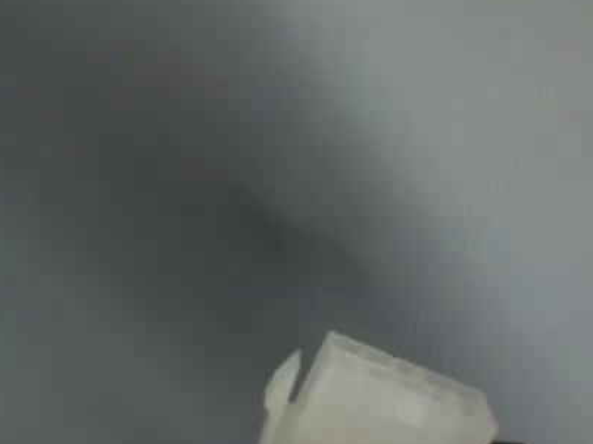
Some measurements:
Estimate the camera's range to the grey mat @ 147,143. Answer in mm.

About 178 mm.

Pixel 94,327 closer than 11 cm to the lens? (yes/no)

No.

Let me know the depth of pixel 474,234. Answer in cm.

About 18.2 cm.

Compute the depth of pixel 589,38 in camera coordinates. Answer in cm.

About 17.2 cm.

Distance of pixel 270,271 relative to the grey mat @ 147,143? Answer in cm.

About 3.5 cm.

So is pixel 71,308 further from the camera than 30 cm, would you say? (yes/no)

No.

